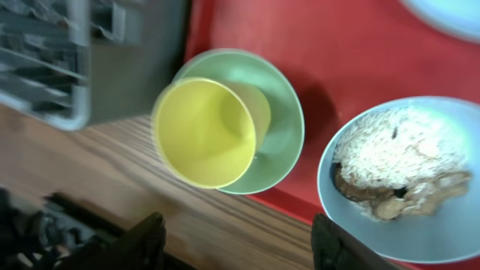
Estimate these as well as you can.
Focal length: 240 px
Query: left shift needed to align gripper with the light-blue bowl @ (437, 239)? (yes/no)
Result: no
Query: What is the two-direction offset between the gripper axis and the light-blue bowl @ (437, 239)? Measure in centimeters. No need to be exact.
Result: right by 15 centimeters; down by 8 centimeters
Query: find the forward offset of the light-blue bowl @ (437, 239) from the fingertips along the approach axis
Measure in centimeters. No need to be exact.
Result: 6 centimeters
